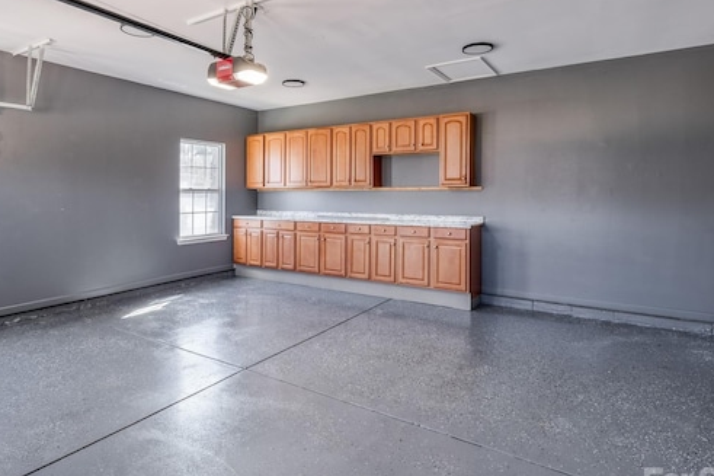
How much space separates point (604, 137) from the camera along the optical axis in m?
4.87

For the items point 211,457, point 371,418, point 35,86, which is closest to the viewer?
point 211,457

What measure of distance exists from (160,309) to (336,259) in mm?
2305

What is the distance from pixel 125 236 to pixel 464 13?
178 inches

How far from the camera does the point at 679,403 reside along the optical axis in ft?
9.53

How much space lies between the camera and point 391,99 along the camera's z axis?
6.12 metres

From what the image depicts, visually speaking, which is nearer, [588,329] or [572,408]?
[572,408]

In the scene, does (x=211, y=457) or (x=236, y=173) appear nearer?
(x=211, y=457)

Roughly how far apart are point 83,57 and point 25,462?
4000 mm

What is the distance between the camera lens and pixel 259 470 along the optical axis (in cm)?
209

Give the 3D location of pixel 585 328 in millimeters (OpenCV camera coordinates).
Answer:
(2224, 885, 4549)

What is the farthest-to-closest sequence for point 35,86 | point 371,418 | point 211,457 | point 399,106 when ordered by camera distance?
1. point 399,106
2. point 35,86
3. point 371,418
4. point 211,457

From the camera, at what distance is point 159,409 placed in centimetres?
265

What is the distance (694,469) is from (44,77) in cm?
609

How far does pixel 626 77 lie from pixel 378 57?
2.51 meters

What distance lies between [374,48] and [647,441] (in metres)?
3.72

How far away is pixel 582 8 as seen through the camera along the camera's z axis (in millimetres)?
3503

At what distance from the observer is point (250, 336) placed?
13.2 feet

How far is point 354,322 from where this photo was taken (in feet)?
15.2

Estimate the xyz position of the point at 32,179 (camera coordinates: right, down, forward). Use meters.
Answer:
(-3.41, -0.61, 4.52)

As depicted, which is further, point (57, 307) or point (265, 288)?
point (265, 288)

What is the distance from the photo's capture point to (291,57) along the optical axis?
179 inches

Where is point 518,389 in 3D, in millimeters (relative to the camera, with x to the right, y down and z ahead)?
(1071, 1013, 3071)
